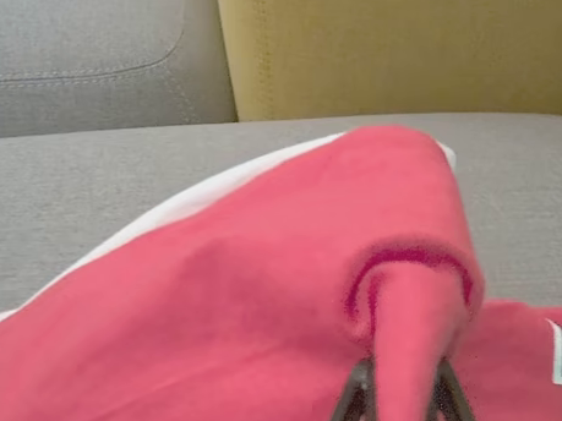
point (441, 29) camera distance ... 45.7 centimetres
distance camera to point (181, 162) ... 35.4 centimetres
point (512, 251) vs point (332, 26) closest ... Point (512, 251)
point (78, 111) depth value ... 54.1 centimetres
